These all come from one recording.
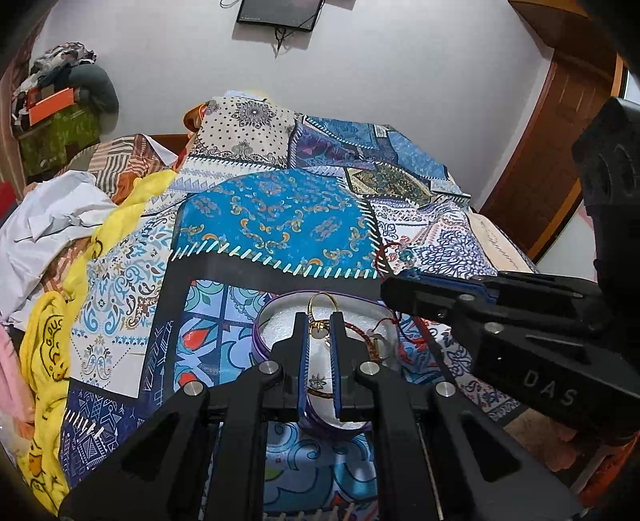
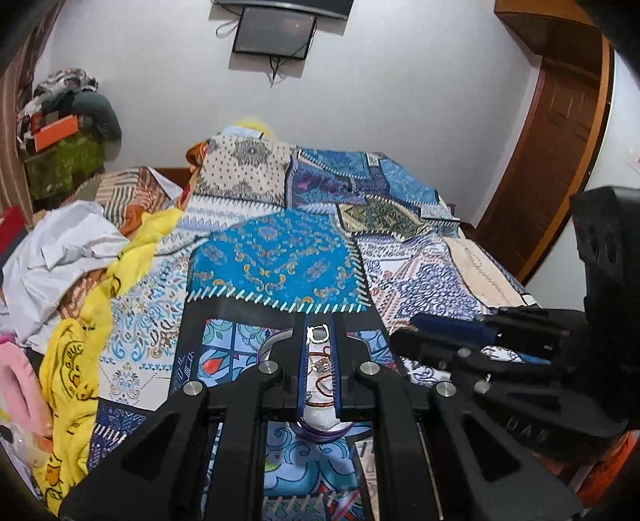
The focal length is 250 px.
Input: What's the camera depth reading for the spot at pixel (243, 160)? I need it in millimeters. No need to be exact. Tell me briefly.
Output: About 544 millimeters from the camera.
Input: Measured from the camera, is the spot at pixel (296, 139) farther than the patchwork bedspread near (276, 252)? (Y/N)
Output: Y.
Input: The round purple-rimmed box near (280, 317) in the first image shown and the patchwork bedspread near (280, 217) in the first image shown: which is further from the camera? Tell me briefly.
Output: The patchwork bedspread.
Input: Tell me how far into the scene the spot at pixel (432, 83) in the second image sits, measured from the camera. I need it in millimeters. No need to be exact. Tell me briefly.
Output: Somewhere near 1193 millimeters.
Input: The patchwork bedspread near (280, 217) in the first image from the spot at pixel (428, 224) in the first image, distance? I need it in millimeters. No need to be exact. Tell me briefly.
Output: Around 201 millimeters, point to point.
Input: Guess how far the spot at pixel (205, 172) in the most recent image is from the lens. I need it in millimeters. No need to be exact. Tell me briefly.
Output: Depth: 520 millimeters.
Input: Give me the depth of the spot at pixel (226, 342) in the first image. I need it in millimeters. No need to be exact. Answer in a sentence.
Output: I'd estimate 153 millimeters.
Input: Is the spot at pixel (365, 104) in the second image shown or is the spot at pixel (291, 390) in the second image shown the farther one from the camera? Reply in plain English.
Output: Farther: the spot at pixel (365, 104) in the second image shown
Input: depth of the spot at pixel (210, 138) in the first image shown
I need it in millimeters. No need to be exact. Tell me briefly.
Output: Around 453 millimeters.
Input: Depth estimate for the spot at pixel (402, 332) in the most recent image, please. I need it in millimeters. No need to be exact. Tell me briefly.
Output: Depth: 131 millimeters.
